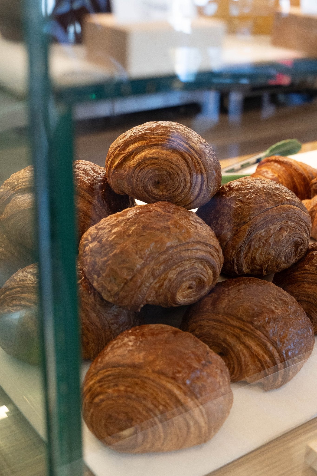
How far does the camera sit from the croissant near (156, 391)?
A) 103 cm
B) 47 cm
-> B)
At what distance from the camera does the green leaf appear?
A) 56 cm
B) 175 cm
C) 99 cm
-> C)
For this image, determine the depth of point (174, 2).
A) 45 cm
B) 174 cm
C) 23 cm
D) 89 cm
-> A)
